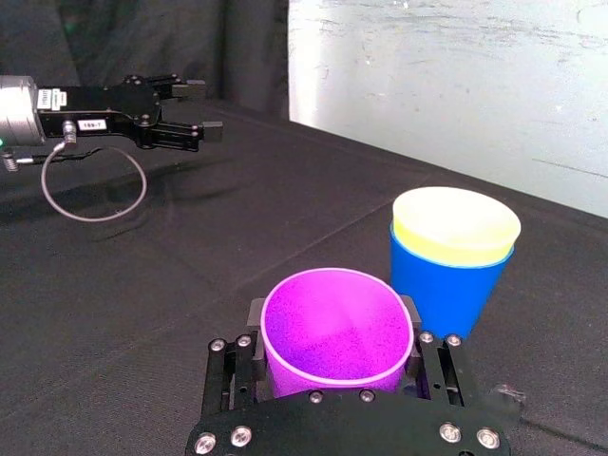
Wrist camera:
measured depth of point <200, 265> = 312 mm
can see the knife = 0
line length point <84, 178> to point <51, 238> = 143 mm
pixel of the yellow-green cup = <456, 222>
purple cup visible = 1
